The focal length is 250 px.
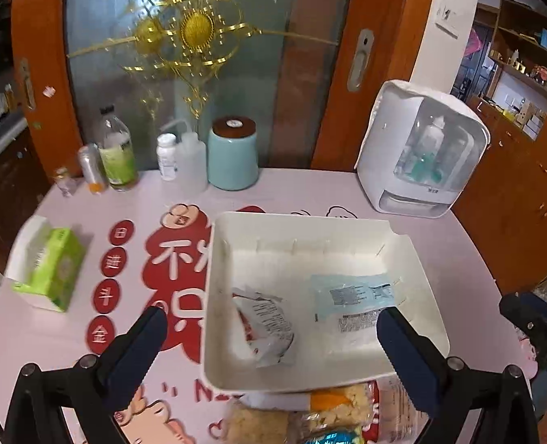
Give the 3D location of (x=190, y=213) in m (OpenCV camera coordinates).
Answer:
(-0.160, -0.017, 0.469)

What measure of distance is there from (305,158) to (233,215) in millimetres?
366

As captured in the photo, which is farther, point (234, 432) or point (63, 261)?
point (63, 261)

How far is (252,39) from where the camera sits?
0.411 metres

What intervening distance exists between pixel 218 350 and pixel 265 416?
9.9 centimetres

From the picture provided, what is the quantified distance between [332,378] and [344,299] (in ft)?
0.387

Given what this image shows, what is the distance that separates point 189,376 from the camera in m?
0.266

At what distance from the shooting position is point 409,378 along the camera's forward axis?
68 millimetres

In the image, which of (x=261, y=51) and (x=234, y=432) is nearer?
(x=234, y=432)

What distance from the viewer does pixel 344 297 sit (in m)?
0.347

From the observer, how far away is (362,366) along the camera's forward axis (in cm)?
27.7

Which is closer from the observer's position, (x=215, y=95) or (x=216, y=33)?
(x=216, y=33)

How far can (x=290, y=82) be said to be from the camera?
503mm

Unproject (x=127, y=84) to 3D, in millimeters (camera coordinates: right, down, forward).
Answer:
(-319, -312, 422)

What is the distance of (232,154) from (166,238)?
199mm

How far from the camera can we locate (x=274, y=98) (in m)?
0.526

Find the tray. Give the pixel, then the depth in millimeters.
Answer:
(421,272), 331 millimeters

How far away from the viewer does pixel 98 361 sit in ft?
0.192
